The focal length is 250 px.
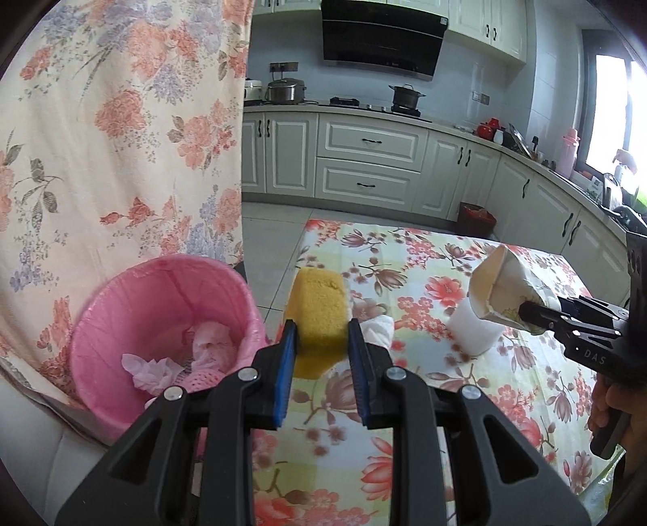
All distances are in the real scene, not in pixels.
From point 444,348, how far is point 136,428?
340 millimetres

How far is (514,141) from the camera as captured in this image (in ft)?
3.918

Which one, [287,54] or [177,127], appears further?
[287,54]

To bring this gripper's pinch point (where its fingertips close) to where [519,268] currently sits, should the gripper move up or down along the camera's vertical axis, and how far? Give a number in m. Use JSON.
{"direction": "up", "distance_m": 0.033}

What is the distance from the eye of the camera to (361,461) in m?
0.190

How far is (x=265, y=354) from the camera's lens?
95 millimetres

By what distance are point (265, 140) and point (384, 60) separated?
116.5 centimetres

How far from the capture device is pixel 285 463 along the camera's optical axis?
186mm

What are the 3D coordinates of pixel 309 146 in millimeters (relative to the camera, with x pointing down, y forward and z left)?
(-831, 1590, 83)

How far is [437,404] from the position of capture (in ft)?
0.222

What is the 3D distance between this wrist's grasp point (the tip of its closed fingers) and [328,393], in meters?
0.159

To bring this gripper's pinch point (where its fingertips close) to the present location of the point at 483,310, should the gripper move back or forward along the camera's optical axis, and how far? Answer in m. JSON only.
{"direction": "forward", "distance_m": 0.059}

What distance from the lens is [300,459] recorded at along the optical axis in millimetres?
190

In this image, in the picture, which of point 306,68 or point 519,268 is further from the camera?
point 306,68

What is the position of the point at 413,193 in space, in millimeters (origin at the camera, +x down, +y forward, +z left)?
(-528, 1670, -658)

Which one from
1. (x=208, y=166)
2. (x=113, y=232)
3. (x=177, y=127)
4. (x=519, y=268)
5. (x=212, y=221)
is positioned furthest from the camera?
(x=212, y=221)

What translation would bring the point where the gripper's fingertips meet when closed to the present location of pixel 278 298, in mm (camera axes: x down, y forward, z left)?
(118, 1057, 210)

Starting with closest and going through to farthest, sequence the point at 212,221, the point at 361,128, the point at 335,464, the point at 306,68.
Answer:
the point at 335,464 → the point at 212,221 → the point at 361,128 → the point at 306,68

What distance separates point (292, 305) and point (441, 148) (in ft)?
5.715

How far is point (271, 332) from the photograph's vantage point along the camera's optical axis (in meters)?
1.029

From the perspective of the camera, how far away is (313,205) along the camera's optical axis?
187.6cm

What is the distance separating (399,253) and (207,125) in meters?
0.473

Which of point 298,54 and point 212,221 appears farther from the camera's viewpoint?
point 298,54

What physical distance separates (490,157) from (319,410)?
1.890 meters

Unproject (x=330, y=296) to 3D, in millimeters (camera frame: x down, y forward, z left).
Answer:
(15, 128, -5)

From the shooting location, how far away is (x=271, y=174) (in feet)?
5.783

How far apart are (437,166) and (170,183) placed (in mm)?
1656
